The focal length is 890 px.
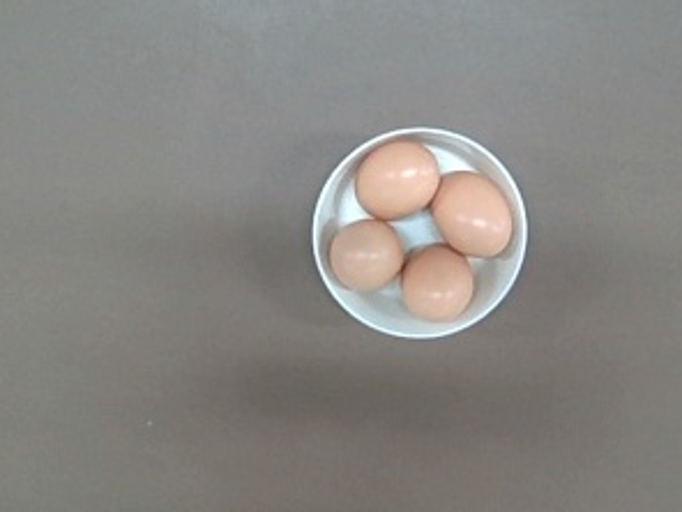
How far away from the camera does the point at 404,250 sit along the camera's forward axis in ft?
1.736

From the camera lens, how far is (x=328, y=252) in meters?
0.509

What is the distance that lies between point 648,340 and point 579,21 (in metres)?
0.200

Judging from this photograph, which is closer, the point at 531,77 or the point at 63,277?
the point at 531,77

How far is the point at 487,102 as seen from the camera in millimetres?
527

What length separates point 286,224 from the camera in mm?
547

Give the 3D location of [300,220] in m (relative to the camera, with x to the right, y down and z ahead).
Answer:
(-0.024, -0.021, 0.546)

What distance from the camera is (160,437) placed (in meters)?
0.580

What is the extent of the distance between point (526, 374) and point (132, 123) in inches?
11.32

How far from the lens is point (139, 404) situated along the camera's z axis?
1.887ft

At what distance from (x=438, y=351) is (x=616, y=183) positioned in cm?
14.9

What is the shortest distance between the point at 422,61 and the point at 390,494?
0.277 meters

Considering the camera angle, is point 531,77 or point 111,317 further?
point 111,317

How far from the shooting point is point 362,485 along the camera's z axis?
0.582 m

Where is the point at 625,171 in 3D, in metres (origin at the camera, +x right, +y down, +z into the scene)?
(0.171, -0.050, 0.532)

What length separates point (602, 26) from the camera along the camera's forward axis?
0.516 meters

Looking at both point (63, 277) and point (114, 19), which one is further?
point (63, 277)

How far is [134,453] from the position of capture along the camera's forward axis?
0.583m

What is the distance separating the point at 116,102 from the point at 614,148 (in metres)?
0.297

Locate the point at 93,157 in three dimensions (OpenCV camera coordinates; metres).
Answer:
(-0.149, -0.058, 0.542)

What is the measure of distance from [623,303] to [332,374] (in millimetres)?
187
